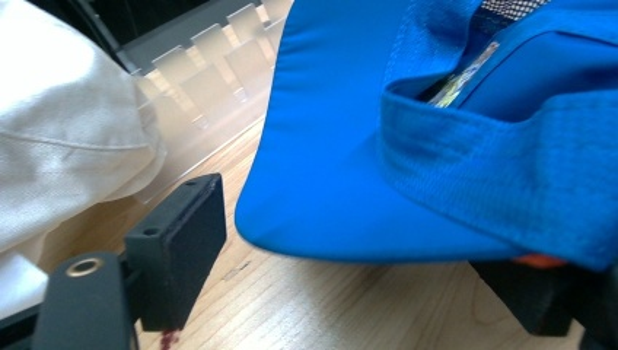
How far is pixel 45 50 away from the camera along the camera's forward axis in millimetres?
171

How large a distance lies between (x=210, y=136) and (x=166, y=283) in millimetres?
206

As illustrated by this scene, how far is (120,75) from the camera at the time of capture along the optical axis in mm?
199

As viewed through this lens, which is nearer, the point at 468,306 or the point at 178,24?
the point at 468,306

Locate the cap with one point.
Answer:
(408,110)

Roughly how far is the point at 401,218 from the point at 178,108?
0.20 meters

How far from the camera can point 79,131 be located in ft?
0.50

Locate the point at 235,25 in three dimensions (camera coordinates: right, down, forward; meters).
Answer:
(-0.068, -0.139, 0.292)

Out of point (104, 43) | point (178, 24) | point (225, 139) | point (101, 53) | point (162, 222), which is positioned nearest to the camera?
point (162, 222)

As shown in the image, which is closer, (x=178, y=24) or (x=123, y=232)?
(x=123, y=232)

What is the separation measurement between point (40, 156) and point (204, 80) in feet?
0.39

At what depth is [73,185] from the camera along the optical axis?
0.15m

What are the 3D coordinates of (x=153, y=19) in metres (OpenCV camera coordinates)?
(-0.783, -0.784, 1.581)

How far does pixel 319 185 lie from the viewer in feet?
0.35

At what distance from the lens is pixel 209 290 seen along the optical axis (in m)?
0.18

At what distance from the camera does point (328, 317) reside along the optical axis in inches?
6.15

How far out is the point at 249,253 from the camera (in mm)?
193

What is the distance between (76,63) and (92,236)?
0.14 m
